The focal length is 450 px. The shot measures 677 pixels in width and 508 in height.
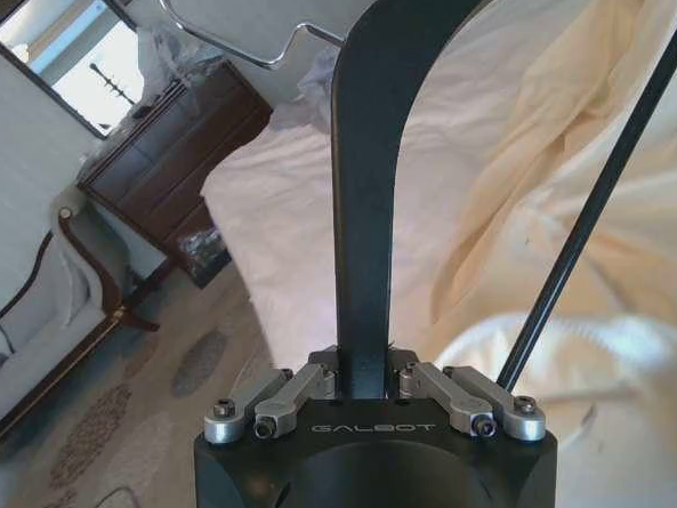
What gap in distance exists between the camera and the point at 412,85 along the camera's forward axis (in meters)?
0.190

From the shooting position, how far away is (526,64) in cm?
62.1

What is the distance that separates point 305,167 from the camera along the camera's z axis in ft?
3.076

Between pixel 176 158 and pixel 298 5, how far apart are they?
4.473ft

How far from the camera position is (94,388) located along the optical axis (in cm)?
264.7

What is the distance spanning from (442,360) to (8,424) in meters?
3.059

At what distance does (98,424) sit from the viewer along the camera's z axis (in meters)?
2.265

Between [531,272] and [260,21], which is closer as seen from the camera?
[531,272]

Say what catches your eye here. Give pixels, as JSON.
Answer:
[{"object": "clothes hanger", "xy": [369, 182]}]

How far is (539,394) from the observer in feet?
0.947

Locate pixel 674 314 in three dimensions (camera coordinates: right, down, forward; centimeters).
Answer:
(19.3, 3.5, 25.8)

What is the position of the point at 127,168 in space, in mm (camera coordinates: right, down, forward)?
(-1208, -490, 2566)

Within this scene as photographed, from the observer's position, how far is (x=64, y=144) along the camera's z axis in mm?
2781

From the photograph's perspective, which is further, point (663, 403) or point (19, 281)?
point (19, 281)

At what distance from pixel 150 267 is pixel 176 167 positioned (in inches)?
35.28

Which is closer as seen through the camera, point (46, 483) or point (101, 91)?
point (46, 483)

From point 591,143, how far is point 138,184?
2632 mm

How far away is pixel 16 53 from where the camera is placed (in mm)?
2535
